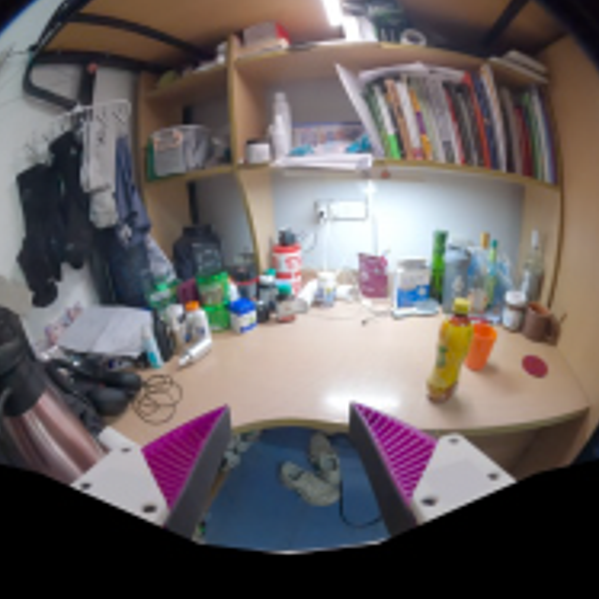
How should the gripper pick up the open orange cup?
Grip it gently around the sides and keep it upright in case there is something inside.

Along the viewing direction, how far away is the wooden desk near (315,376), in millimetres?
approx. 604 mm

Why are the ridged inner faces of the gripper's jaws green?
They're purple, not green.

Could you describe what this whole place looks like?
It's a cluttered desk nook with wooden shelves above holding books and containers. Bottles, jars and other items line the back and left of the desk, while clothes hang on the left wall. A pair of shoes sits on the floor below, and a two-jawed gripper reaches in from the front.

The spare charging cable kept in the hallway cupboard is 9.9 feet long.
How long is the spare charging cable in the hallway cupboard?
9.9 feet

